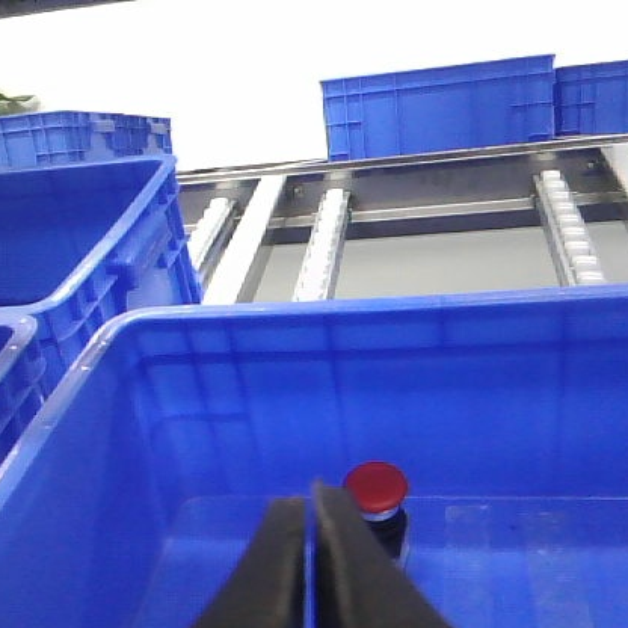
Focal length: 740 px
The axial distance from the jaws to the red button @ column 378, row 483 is 11 in.
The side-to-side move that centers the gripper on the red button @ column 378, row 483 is 2 in right.
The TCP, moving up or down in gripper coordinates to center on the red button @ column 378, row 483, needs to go 6 in down.
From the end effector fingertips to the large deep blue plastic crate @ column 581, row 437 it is 16 in.
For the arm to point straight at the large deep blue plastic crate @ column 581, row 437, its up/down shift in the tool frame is 6 in down.
